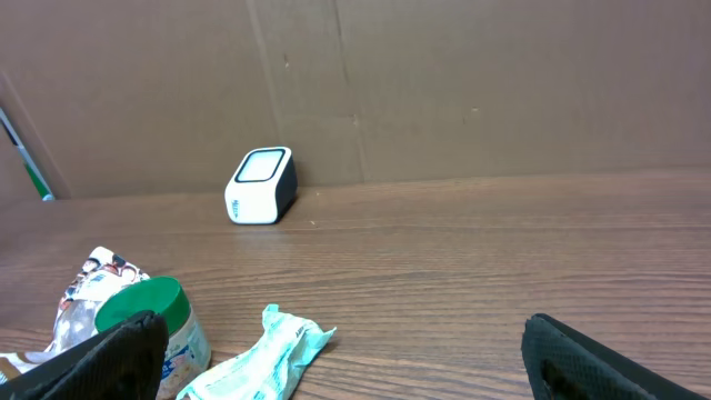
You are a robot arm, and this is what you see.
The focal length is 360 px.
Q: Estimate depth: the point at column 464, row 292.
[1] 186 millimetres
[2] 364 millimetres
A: 2
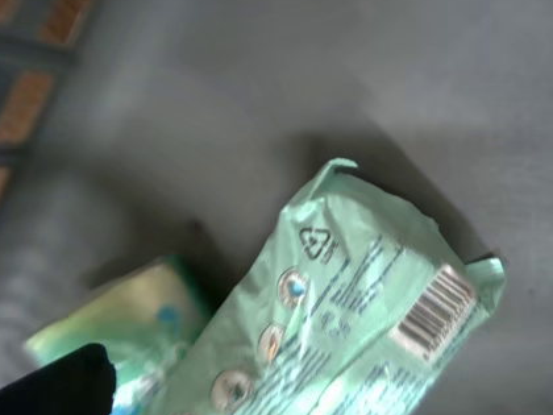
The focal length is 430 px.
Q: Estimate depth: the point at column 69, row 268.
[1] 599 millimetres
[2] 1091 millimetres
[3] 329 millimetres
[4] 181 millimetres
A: 4
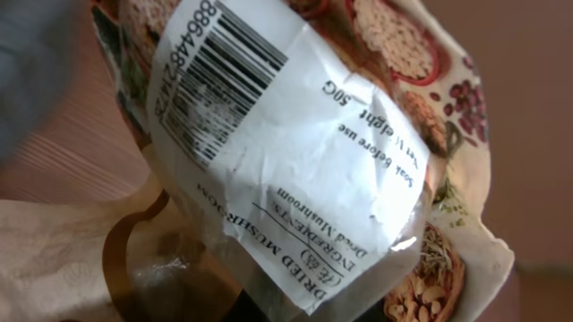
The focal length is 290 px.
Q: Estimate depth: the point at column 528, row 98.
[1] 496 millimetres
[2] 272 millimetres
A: 1
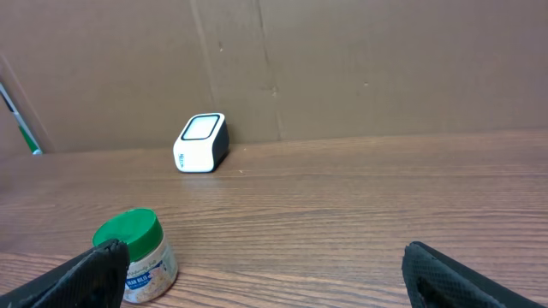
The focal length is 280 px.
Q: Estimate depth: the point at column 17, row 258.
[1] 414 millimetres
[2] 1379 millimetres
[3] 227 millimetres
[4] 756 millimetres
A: 1
